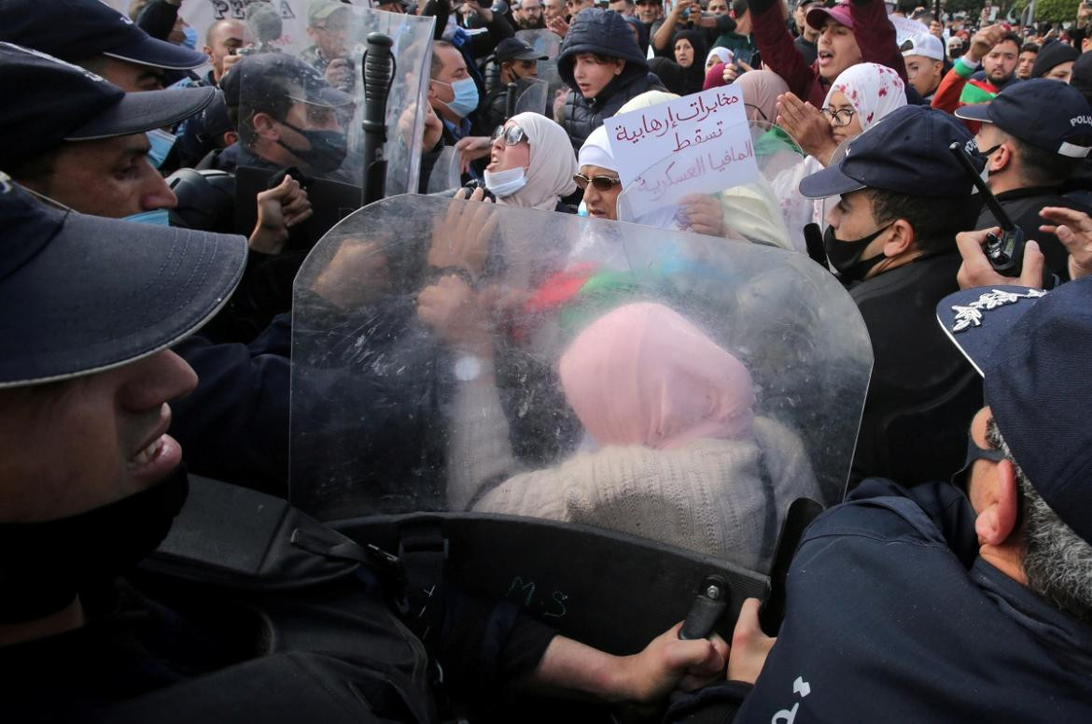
Input: The black face mask @ column 320, row 149: how much farther than the walkie-talkie radio @ column 1010, row 232?
Output: 30.1 centimetres
Input: Is the camera more than 52 centimetres away from the riot shield @ column 570, row 402? (yes/no)
Output: yes
Input: I'm trying to tell which is farther from the camera, the point at column 970, row 602 or the black baseball cap @ column 898, row 158.
Output: the black baseball cap @ column 898, row 158
Input: The point at column 213, row 432 — depth?
Output: 122.2 centimetres
Input: Report the depth value at the point at column 623, row 390.
Output: 113.6 centimetres
Input: What depth does the camera see the point at column 574, row 592 at?
Output: 116.6 centimetres
Input: In the actual world, the riot shield @ column 570, row 402 is how far from the black face mask @ column 320, row 149?
Output: 99.8 centimetres
